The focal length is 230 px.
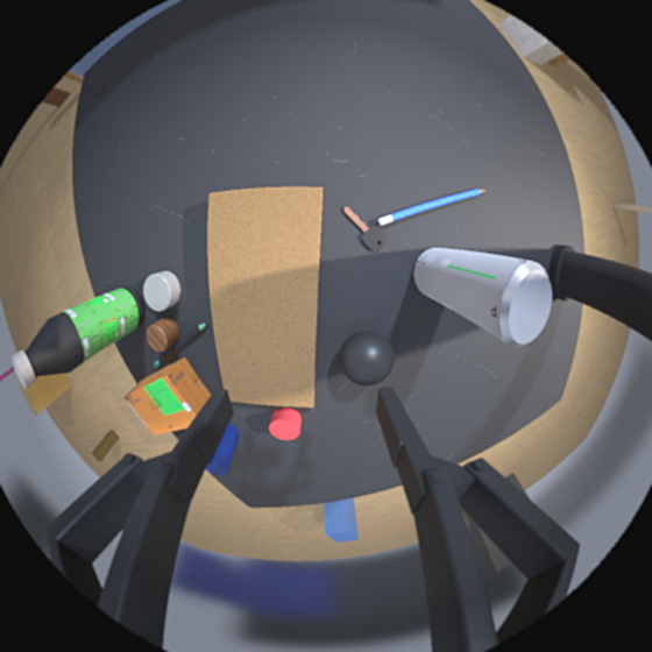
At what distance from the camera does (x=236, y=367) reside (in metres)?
0.222

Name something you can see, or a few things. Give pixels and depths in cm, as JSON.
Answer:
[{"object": "box", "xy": [266, 291], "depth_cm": 19.6}, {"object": "cylinder", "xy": [285, 424], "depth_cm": 25.4}, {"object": "key", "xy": [369, 233], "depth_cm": 19.9}, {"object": "pen", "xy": [179, 344], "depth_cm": 22.8}, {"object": "ball", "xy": [367, 358], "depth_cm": 19.1}, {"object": "can", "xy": [488, 291], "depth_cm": 10.4}]

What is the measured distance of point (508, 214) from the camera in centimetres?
19.0

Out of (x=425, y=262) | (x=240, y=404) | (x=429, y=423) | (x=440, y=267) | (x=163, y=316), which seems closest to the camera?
(x=440, y=267)

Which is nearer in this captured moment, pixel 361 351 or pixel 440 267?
pixel 440 267

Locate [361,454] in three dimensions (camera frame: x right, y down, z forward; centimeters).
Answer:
(5.6, 20.2, 31.2)

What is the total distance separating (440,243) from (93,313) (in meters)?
0.365

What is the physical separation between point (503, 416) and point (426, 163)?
1.414 ft

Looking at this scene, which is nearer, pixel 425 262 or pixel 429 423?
pixel 425 262

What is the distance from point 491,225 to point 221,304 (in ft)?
1.018

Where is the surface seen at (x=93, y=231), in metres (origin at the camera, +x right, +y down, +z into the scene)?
(-0.329, -0.134, 0.174)

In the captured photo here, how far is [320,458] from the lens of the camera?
0.311m

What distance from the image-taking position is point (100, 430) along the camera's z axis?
3.954 ft

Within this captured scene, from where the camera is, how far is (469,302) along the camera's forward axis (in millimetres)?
124

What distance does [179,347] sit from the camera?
231 millimetres

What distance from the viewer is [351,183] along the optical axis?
184 mm

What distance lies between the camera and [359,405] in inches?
10.77

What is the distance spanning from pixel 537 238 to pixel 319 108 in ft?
1.047
